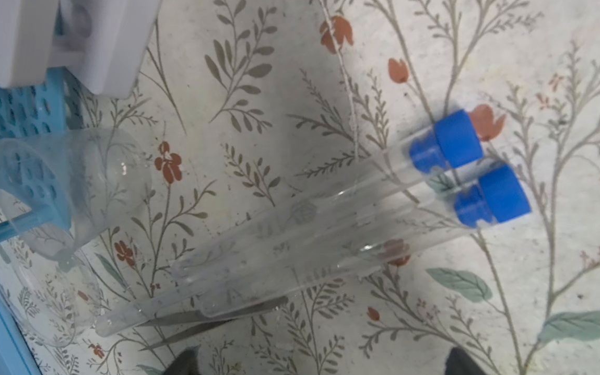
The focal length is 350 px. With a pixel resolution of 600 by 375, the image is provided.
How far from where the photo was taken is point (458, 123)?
0.336 feet

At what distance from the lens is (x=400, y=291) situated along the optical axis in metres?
0.146

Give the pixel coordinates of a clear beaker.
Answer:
(79, 181)

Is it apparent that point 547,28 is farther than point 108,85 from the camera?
No

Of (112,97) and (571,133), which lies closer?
(571,133)

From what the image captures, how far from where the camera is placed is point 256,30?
0.438 feet

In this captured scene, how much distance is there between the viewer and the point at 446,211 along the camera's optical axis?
12.5 cm

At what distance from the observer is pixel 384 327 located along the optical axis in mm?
156

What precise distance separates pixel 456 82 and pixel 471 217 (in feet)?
0.136

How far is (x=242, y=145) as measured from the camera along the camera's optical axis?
15.6cm

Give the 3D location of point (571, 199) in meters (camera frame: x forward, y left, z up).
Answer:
(0.107, -0.086, -0.003)

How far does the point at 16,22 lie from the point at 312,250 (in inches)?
5.09

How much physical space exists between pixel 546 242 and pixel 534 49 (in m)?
0.059

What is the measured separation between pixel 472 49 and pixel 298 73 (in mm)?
61

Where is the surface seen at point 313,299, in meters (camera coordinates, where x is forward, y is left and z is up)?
(0.169, -0.007, -0.049)

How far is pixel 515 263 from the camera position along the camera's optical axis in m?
0.121

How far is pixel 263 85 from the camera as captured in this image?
0.460ft

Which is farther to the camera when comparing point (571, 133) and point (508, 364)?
point (508, 364)
